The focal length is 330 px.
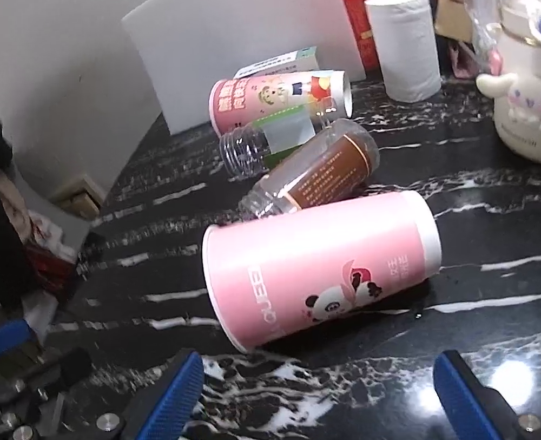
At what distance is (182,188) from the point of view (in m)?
0.433

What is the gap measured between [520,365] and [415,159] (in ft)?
0.693

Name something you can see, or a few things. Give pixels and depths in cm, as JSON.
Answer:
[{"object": "cup", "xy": [320, 266], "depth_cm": 17.9}]

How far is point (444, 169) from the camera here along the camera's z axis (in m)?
0.274

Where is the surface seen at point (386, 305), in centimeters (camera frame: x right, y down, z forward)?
(8.0, 5.9, 21.4)

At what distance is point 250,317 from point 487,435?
140 mm

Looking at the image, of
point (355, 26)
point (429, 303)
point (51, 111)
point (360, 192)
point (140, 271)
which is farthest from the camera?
point (51, 111)

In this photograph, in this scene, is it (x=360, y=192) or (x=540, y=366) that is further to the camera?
(x=360, y=192)

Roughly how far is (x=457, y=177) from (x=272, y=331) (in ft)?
0.689

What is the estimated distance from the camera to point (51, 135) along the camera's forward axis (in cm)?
87.4

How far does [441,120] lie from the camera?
323 millimetres

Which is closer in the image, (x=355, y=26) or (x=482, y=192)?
(x=482, y=192)

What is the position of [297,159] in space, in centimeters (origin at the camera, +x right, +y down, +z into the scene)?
(2.1, -4.9, 26.8)

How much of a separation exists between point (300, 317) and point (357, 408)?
0.069 metres

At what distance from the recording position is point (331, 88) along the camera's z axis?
346 mm

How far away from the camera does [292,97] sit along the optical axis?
0.361m

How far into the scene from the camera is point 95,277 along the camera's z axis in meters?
0.395

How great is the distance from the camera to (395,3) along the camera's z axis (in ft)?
0.921
